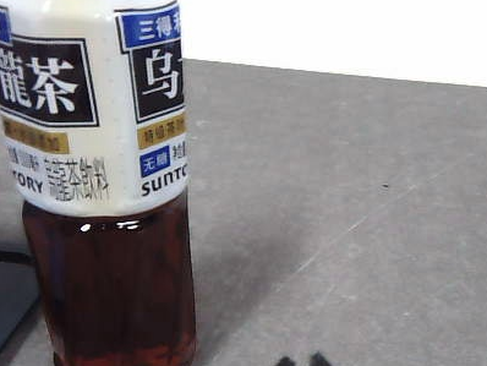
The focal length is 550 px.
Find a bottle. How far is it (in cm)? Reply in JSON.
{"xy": [82, 23], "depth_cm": 16.2}
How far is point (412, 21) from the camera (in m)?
0.650
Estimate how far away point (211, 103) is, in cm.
55.7
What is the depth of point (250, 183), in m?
0.430
